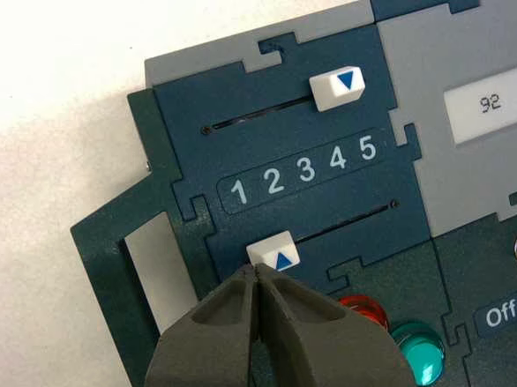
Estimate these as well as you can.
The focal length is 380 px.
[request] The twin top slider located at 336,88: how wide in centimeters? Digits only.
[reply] 1.4
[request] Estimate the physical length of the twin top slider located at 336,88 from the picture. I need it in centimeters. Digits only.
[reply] 2.0
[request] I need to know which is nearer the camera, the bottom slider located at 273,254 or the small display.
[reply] bottom slider
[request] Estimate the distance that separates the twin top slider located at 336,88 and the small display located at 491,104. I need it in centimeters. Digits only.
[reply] 9.1
